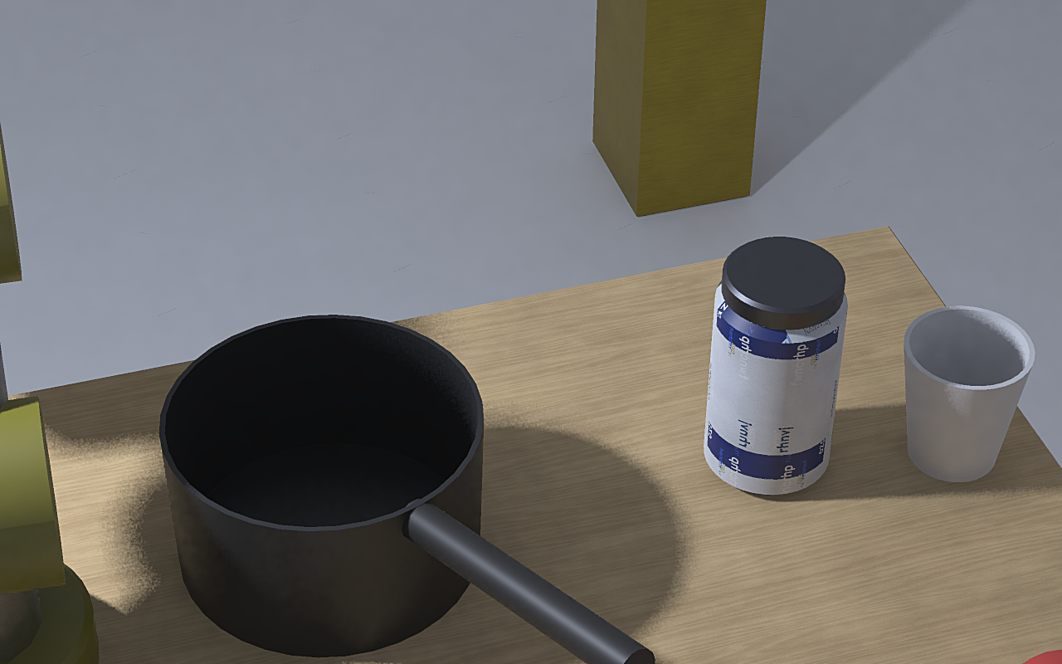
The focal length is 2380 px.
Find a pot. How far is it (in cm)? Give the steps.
Position in the image: (337, 461)
Edge pixels: (405, 639), (412, 330)
Apparent span = sqrt((412 - 405)**2 + (639 - 330)**2) = 309 px
True span ~ 17.0 cm
Distance from the camera = focal length * true span / apparent span = 2380 * 17.0 / 309 = 130.9 cm
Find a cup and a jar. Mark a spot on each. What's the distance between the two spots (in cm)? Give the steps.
Cup: pixel (957, 413), depth ~ 131.0 cm
Jar: pixel (775, 365), depth ~ 127.4 cm
Difference across the image ~ 10.7 cm
Depth difference = 131.0 - 127.4 = 3.6 cm
Straight-line distance = sqrt(difference across the image**2 + depth difference**2) = sqrt(10.7**2 + 3.6**2) = 11.3 cm
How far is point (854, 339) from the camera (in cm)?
144.9
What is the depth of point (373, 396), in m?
1.341
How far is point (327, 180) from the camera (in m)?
2.804
